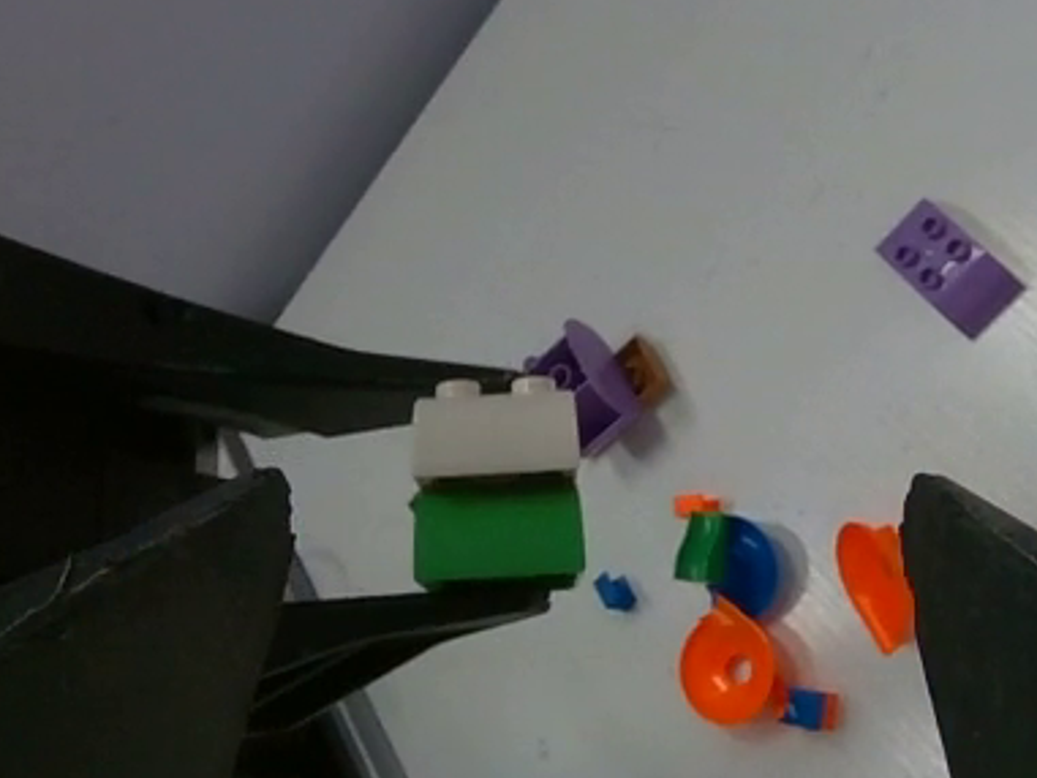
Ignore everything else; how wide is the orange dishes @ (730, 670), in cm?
approx. 5 cm

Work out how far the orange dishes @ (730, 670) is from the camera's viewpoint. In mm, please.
approx. 466 mm

